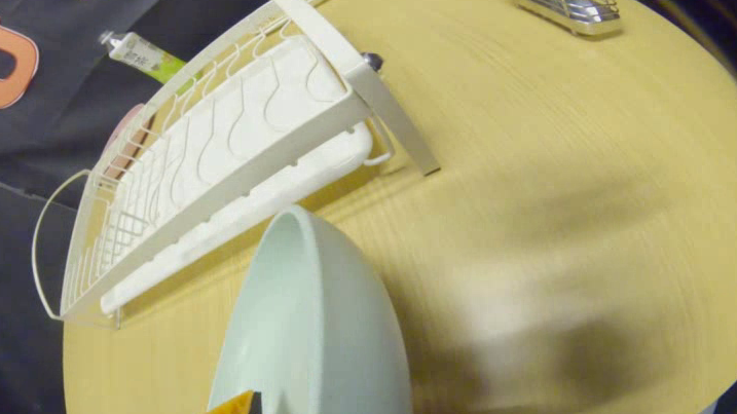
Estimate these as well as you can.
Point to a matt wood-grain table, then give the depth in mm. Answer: x=558, y=194, 152mm
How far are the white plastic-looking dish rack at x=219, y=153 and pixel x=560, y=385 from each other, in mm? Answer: 338mm
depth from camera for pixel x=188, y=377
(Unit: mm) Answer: 198mm
